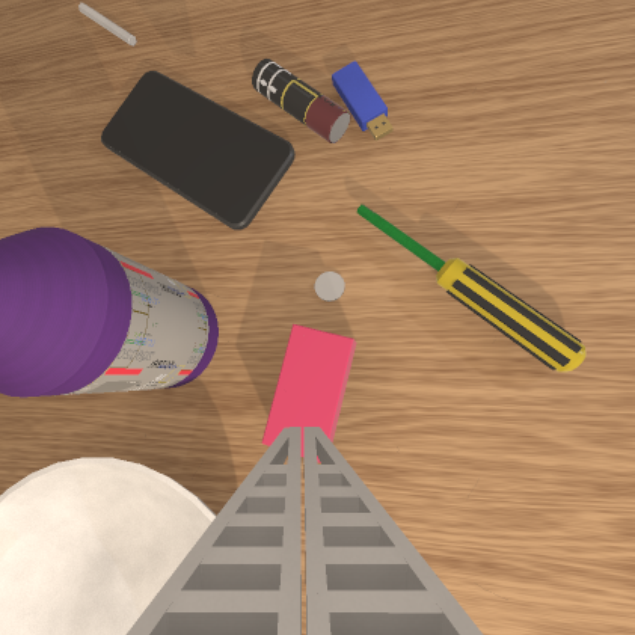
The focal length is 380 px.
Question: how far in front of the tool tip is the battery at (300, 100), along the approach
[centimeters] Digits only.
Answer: 15.8

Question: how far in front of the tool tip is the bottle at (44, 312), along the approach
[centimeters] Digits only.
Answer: 1.8

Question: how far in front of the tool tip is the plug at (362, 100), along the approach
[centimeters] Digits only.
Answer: 16.1

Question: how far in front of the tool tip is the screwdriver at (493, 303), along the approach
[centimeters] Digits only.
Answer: 8.4

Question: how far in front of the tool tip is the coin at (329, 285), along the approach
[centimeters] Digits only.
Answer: 12.1

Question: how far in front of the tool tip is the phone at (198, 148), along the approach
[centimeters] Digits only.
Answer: 17.5

